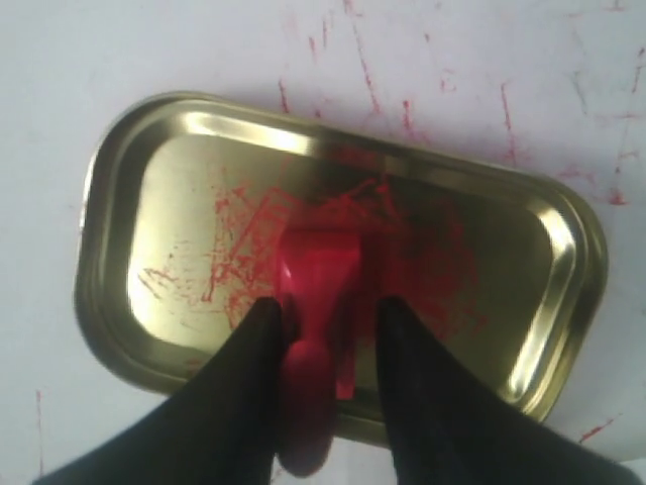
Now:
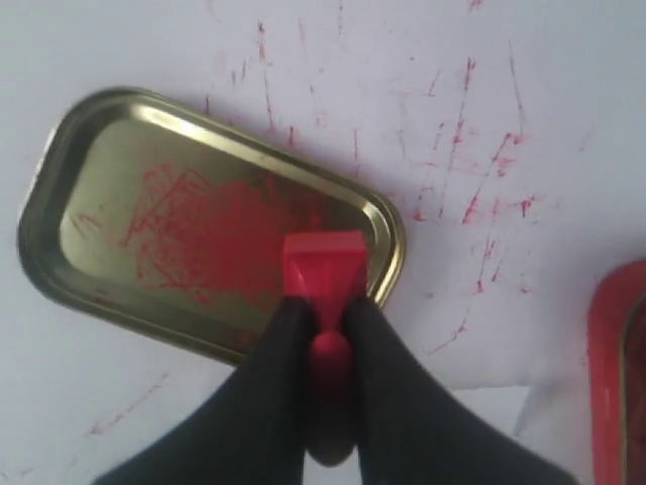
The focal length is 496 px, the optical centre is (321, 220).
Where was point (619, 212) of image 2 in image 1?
out of view
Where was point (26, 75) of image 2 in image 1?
[45, 102]
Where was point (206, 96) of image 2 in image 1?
[278, 80]
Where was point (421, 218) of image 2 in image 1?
[622, 201]
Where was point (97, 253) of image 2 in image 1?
[177, 314]
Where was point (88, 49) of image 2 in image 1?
[112, 50]
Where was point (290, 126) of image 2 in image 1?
[402, 101]
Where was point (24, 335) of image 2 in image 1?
[113, 423]
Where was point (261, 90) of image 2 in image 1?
[353, 56]
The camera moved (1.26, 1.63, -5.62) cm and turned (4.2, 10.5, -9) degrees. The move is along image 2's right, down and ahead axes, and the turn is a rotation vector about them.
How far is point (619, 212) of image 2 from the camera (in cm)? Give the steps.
Match in image 1: out of view, so can't triangulate
Depth by eye: about 20.8 cm
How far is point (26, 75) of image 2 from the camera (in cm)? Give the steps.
Match in image 1: (45, 102)
Lens distortion: small
Without the rotation = (45, 102) rotated by (-4.2, -10.5, 9) degrees = (-59, 74)
Parallax in x = -59 - 26 = -85 px
Pixels from centre = -59 - 321 = -380 px
Depth = (focal length * move right - pixels from centre * move ahead) / parallax = (496 * 1.26 - (-380) * (-5.62)) / (-85) = (624.96 - 2135.6) / (-85) = -1510.64 / (-85) = 17.8 cm
